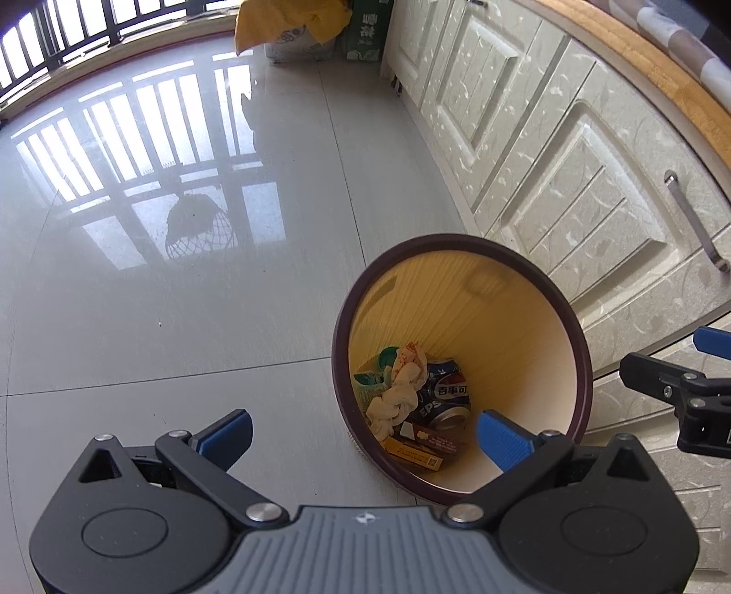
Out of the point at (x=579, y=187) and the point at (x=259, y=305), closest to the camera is the point at (x=579, y=187).
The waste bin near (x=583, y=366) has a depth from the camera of 285 mm.
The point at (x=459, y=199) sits 636 mm from the camera.
